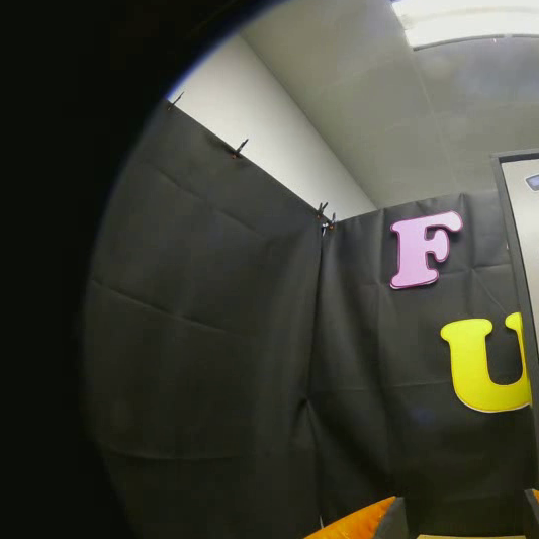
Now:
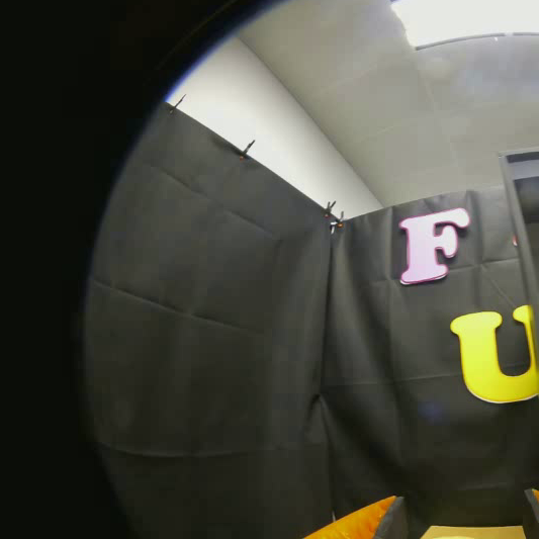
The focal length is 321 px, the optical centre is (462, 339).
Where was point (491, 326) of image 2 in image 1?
[482, 333]
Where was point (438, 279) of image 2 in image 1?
[428, 284]
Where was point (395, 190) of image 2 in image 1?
[389, 192]
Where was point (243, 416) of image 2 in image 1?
[230, 420]
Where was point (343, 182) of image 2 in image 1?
[336, 183]
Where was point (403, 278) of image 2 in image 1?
[393, 282]
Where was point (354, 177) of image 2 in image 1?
[348, 178]
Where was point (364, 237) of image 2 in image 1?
[355, 239]
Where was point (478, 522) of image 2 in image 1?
[468, 531]
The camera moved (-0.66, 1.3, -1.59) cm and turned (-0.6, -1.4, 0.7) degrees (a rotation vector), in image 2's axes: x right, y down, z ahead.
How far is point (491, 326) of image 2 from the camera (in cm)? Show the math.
In image 1: (482, 333)
Lens distortion: small
Corrected for the turn = (482, 333) rotated by (0.6, 1.4, -0.7) degrees = (490, 329)
Parallax in y = 329 - 326 = 3 px, too small to triangulate
Estimated depth ~ 107.1 cm
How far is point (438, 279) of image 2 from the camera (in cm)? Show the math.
In image 1: (428, 284)
Lens distortion: too large to triangulate
Estimated depth ~ 119.3 cm
